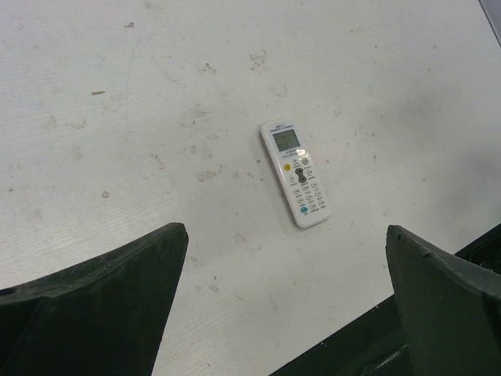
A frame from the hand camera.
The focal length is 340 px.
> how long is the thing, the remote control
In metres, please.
0.131 meters
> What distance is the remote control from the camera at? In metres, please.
0.403 meters
